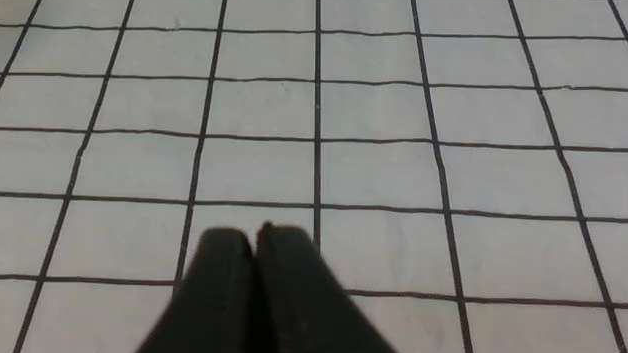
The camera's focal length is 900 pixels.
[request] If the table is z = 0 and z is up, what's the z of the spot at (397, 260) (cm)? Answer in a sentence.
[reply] The spot at (397, 260) is 0.0 cm above the table.
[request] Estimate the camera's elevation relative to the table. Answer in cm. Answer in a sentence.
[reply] The lens's height over the table is 24.2 cm.
